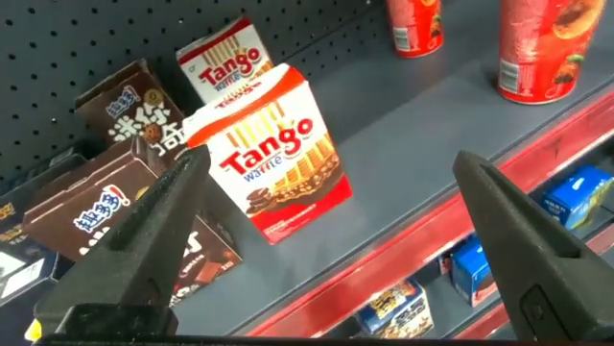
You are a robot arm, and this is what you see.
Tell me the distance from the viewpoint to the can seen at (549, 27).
0.267 m
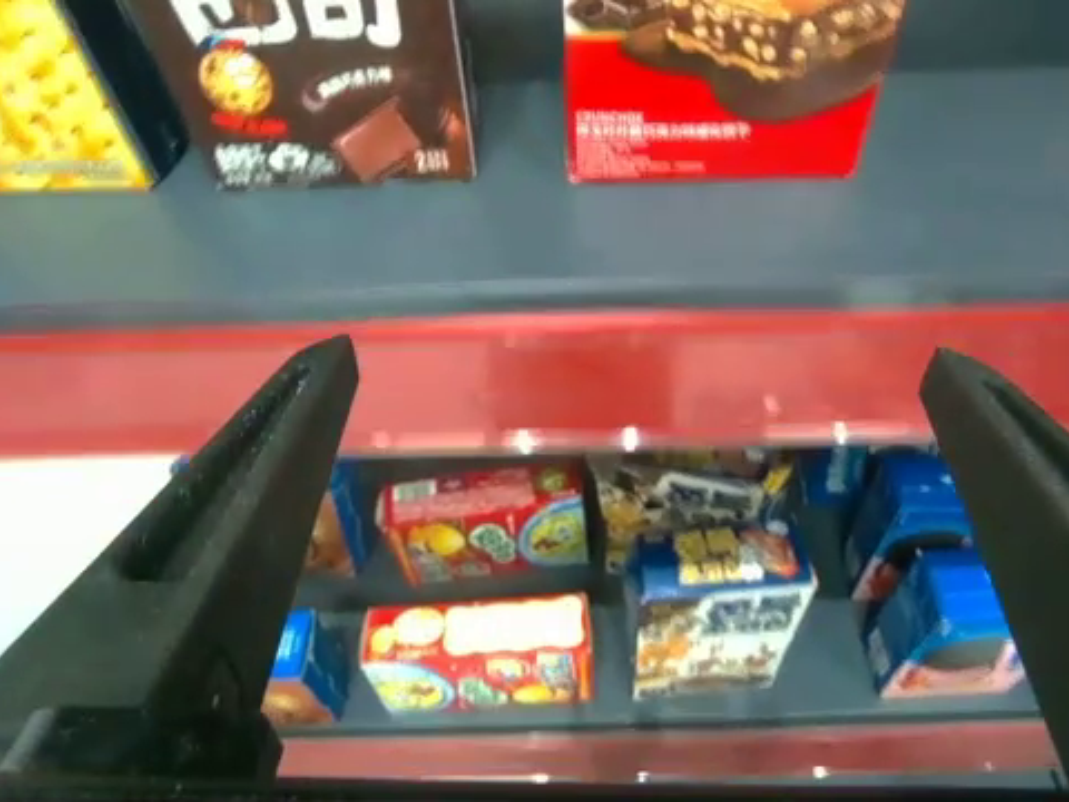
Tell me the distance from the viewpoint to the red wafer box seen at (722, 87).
0.225 m
